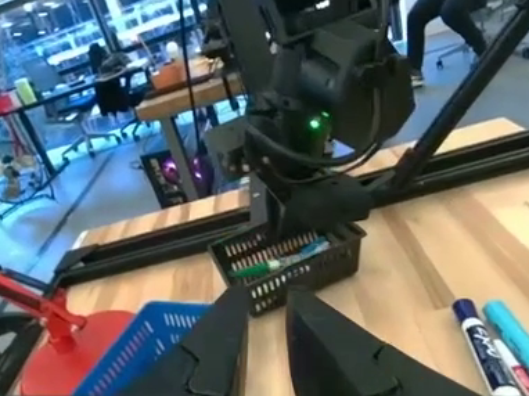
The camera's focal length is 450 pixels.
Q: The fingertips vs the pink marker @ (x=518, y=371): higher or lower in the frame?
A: Higher.
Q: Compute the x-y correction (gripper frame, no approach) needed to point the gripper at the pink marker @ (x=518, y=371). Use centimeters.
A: Right by 20.3cm / down by 15.3cm.
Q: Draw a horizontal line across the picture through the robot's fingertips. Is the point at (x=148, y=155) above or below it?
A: Above.
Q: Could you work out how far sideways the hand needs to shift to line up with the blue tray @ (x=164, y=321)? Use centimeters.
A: Left by 7.7cm.
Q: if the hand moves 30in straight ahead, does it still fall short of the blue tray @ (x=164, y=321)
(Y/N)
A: N.
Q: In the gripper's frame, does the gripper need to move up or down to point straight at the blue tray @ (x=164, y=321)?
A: Down.
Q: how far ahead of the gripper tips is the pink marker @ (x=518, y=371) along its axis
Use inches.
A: 6.9in.
